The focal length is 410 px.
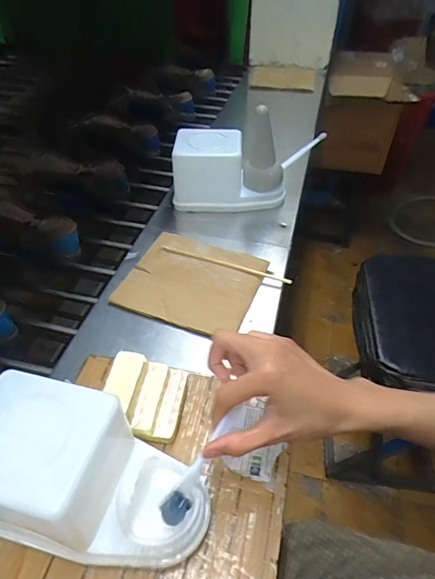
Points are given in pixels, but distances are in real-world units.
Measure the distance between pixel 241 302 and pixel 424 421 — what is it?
26.9 cm

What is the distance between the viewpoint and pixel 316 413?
0.325 metres

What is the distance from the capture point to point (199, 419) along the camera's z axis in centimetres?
42.1

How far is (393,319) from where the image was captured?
0.811 metres

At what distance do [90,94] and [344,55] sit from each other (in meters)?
0.822

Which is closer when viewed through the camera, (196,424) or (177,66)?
(196,424)

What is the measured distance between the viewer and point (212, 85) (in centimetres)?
118.4

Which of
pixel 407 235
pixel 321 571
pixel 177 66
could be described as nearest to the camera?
pixel 321 571

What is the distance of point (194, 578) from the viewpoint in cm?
32.2

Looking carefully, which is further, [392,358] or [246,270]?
[392,358]

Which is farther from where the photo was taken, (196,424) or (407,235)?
(407,235)

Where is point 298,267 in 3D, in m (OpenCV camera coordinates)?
(0.369, -0.099, 1.845)

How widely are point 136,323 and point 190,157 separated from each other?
28.1cm

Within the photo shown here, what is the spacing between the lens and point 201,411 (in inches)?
16.83

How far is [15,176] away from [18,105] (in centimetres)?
61.9

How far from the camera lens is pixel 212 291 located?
1.809ft

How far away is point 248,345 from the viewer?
13.57 inches

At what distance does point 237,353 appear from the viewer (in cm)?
34.3

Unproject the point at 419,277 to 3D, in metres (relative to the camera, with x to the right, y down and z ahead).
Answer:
(0.446, -0.025, 0.895)

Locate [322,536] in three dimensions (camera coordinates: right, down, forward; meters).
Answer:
(0.114, 0.267, 0.439)

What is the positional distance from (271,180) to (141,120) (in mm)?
537

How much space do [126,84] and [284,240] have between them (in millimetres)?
743

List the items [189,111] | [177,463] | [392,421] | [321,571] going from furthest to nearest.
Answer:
[189,111] → [321,571] → [177,463] → [392,421]
